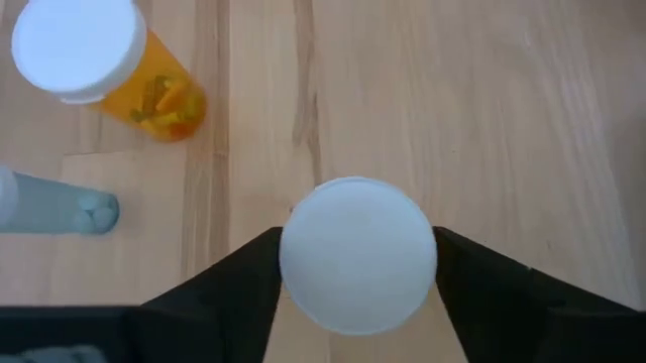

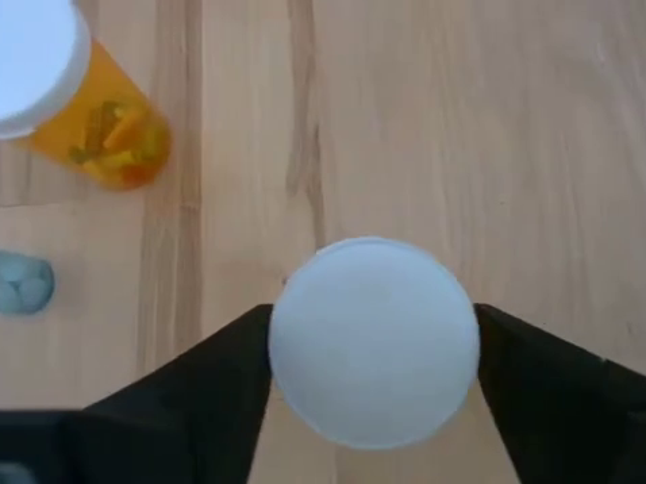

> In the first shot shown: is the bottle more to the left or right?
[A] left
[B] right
[A] left
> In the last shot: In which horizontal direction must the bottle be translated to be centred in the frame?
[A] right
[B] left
[A] right
